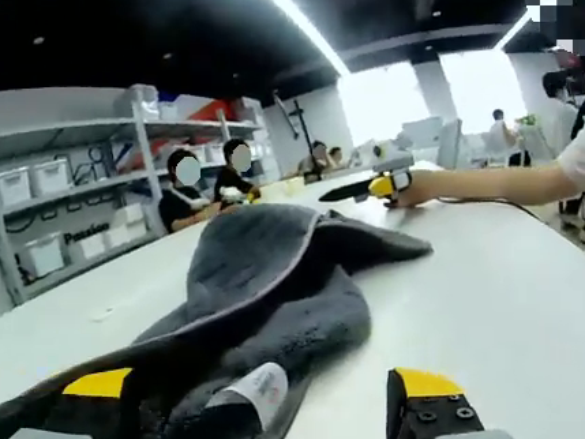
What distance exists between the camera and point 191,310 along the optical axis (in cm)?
21.2

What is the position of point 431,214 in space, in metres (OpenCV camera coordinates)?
(0.235, -0.012, 0.449)

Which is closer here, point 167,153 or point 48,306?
point 48,306

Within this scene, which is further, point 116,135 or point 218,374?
point 116,135

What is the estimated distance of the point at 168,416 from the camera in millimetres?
103

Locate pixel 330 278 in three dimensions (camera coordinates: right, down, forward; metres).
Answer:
(0.034, 0.051, 0.248)

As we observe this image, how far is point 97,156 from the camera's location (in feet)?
8.268

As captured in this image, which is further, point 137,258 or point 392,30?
point 392,30

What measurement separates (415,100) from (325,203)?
5.498m

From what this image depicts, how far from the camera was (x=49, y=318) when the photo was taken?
38.2 cm

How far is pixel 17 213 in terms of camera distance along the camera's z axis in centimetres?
144.0

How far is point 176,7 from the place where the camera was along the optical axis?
2.095m

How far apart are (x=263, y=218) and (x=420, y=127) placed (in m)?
5.394

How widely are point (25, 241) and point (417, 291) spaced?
276.0cm

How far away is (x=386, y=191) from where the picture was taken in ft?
1.460

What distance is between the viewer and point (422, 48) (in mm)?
4723

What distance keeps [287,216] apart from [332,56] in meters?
4.907

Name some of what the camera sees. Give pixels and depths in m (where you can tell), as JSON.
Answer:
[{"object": "white table", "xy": [501, 288], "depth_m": 0.181}, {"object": "grey towel", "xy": [255, 295]}]
